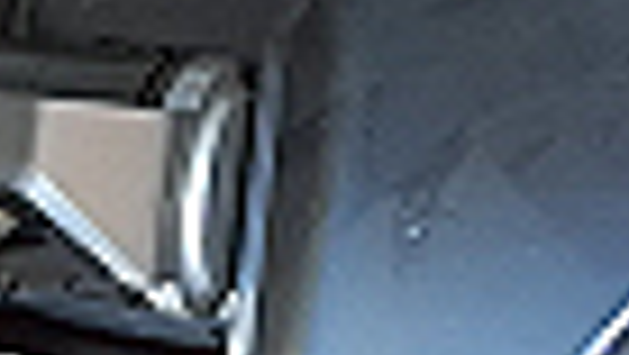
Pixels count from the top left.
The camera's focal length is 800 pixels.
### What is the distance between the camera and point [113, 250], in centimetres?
I'd say 30.2 cm.

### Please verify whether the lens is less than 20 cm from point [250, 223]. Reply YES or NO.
NO

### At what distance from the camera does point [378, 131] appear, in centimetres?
Close to 40.5 cm.

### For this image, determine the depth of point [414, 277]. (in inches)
Looks like 15.6 in.

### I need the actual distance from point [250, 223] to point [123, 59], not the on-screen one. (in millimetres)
Best guess: 99 mm.

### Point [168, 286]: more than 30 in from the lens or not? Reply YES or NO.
NO

